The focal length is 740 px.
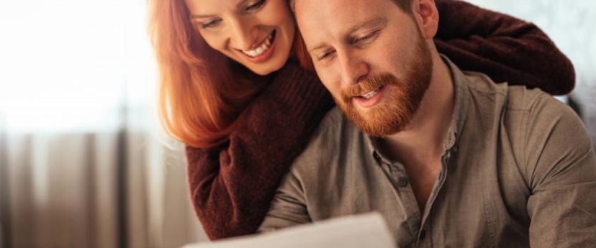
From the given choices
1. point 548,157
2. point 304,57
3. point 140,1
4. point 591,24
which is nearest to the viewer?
point 548,157

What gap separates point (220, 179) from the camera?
141 cm

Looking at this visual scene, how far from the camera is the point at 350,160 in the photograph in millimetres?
1398

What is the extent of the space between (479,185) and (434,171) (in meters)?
0.09

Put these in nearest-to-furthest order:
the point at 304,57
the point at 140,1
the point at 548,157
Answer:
1. the point at 548,157
2. the point at 304,57
3. the point at 140,1

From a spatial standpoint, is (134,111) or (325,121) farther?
(134,111)

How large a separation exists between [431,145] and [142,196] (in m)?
1.60

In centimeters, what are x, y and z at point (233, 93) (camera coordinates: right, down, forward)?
(-13, -6, 151)

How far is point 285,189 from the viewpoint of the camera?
139cm

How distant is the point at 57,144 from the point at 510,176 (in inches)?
74.1

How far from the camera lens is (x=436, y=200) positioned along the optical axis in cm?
132

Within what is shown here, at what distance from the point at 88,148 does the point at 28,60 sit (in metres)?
0.38

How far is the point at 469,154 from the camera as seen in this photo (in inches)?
51.9

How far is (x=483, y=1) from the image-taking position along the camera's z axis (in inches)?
89.0

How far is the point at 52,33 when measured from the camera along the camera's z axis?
259 cm

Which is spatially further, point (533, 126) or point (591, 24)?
point (591, 24)

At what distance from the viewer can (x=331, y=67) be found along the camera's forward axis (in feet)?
4.13

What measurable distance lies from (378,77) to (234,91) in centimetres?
39

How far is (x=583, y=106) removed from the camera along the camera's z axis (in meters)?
2.04

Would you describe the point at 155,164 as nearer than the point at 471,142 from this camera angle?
No

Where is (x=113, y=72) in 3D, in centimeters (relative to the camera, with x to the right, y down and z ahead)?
(-65, -18, 260)

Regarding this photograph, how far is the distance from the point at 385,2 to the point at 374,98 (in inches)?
6.3

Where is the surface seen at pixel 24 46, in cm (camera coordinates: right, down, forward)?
(-97, -28, 261)
